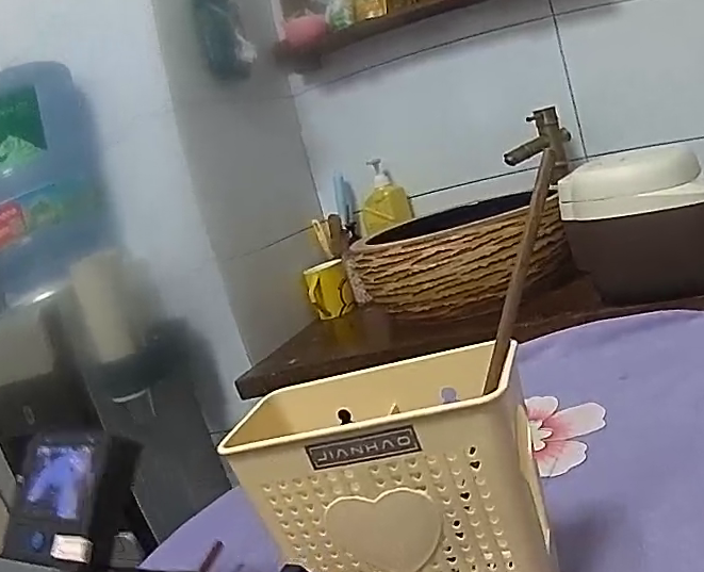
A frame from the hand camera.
Q: Which of the two, pixel (82, 313) or pixel (285, 44), is further from the camera?
A: Pixel (285, 44).
Q: How far is pixel (214, 386) from pixel (400, 319)?
A: 15.9 in.
Q: What depth does the camera see pixel (124, 52) at?
A: 44.1 in.
Q: what is distance of pixel (400, 319) to the camera
A: 41.6 in.
Q: Camera-to-pixel (391, 34) range?
A: 52.0 in.
Q: depth of pixel (590, 439)
A: 19.0 in.
Q: Between pixel (82, 313) and pixel (391, 34), what's the distance?
A: 31.9 in.
Q: For this image, is pixel (214, 386) less than 20 in away from the camera? True or false?
A: False.
